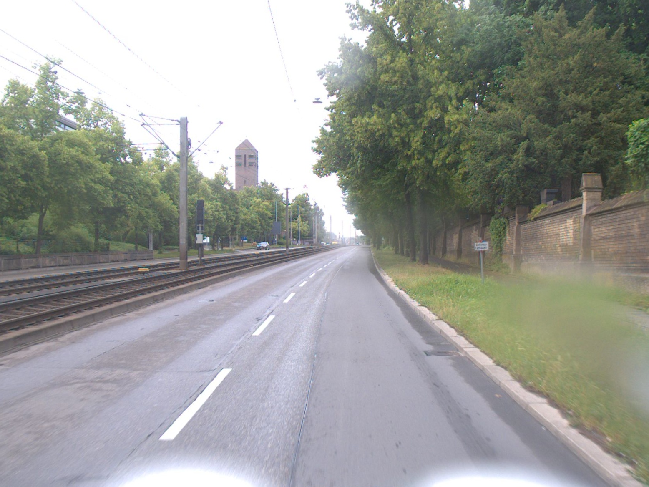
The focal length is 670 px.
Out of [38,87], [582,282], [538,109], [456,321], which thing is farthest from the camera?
[38,87]

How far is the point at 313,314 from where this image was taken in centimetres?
1446

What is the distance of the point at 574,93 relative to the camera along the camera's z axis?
90.8 ft

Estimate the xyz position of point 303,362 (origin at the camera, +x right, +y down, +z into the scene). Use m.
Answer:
(-0.27, 1.47, 8.83)

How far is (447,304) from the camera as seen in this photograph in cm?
1317

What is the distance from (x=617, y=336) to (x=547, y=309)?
3.14 meters

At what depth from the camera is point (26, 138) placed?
139 feet

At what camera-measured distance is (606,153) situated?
25.2m

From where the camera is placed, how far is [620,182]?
25.6m

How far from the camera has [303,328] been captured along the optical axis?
476 inches

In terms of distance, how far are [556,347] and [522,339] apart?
18.7 inches

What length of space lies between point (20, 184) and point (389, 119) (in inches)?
830

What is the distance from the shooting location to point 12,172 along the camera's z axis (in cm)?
3725

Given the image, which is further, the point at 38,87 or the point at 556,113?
the point at 38,87

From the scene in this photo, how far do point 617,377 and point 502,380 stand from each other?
1599 millimetres

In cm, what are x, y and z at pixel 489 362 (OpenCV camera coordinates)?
(203, 139, 823)

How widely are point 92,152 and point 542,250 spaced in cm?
3343

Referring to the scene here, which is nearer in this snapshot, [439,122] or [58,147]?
[439,122]

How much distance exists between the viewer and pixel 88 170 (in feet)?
158

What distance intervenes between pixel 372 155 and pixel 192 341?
90.5 ft

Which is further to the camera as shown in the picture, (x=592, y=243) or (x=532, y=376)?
(x=592, y=243)

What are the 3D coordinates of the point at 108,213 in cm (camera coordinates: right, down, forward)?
(-1746, -233, 5498)

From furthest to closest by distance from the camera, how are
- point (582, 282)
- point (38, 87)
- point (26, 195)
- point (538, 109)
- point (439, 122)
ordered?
1. point (38, 87)
2. point (26, 195)
3. point (439, 122)
4. point (538, 109)
5. point (582, 282)
